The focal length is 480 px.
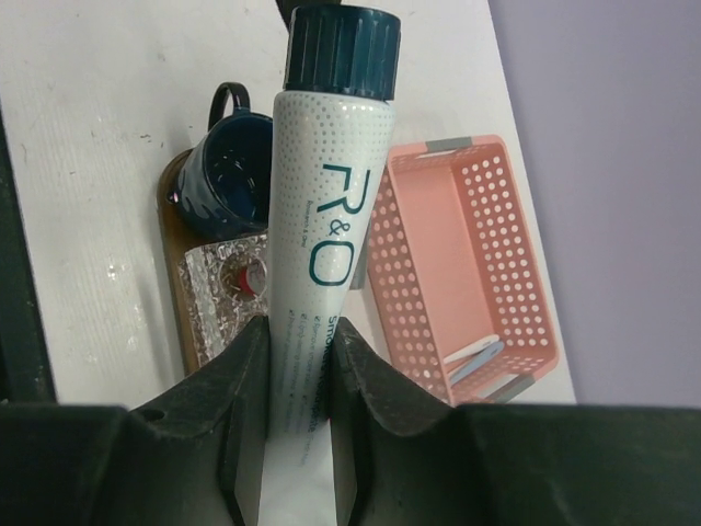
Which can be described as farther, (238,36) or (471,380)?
(471,380)

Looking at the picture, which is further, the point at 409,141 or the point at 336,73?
the point at 409,141

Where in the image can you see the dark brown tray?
(173, 263)

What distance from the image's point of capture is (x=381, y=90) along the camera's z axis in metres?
0.11

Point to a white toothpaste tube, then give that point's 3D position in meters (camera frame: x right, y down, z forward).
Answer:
(328, 218), at (-0.006, -0.010, 0.111)

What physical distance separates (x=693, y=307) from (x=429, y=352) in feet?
1.28

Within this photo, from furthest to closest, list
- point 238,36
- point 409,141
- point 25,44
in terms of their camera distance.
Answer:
point 409,141 > point 238,36 > point 25,44

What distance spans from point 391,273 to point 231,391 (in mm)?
442

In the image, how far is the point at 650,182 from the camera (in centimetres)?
66.1

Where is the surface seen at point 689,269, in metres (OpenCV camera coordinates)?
(0.430, 0.008, 0.643)

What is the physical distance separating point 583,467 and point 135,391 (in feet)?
1.34

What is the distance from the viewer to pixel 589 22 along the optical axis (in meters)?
0.69

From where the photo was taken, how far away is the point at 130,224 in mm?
395

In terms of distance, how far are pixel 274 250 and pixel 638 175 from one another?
693mm

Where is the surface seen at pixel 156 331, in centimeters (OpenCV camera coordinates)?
(-16.8, 5.9, 39.6)

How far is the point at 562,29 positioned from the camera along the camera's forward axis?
0.71 m

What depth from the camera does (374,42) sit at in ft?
0.34

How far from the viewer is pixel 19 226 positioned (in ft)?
1.13

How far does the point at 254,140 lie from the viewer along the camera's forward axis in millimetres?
386
